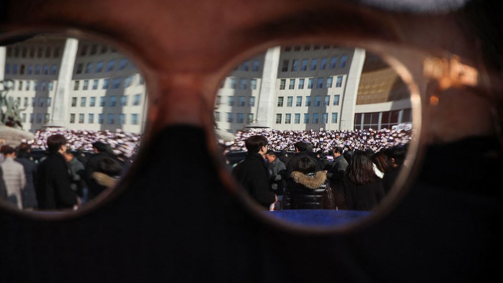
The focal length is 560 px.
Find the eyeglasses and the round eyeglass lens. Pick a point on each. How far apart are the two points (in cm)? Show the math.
Eyeglasses: at (159, 100), depth ≈ 14.5 cm
Round eyeglass lens: at (316, 133), depth ≈ 13.8 cm
Offset in the image plane ≈ 4.0 cm
Depth offset = 14.5 − 13.8 = 0.7 cm
Straight-line distance = √(offset in the image plane² + depth offset²) = √(4.0² + 0.7²) = 4.1 cm
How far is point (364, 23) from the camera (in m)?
0.134
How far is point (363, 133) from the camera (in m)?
0.136
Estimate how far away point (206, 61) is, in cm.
14.2
